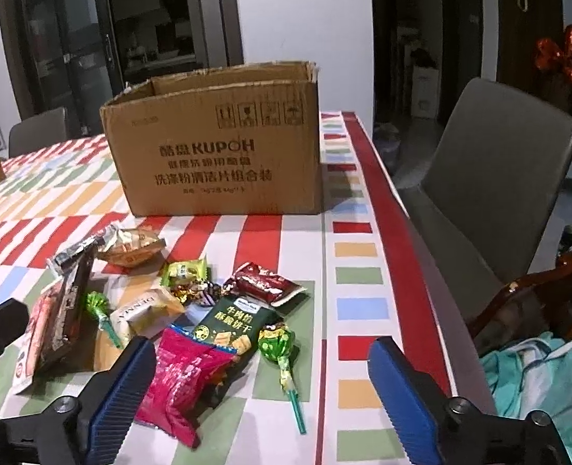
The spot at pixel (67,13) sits 47 inches from the camera.
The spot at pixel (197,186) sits 13 inches from the camera.
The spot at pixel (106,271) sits 11 inches from the camera.
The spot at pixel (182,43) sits 125 inches from the camera.
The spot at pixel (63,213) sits 16 inches from the camera.
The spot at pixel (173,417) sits 6 inches from the camera.
